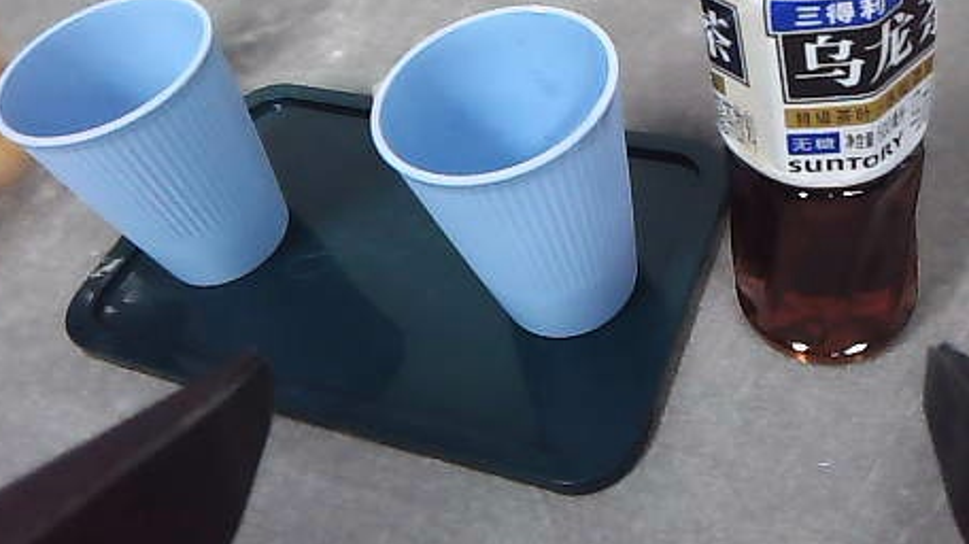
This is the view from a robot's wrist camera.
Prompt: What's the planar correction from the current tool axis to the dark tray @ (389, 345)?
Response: left by 8.2 centimetres; down by 13.5 centimetres

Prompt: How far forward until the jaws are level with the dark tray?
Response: 21.9 centimetres

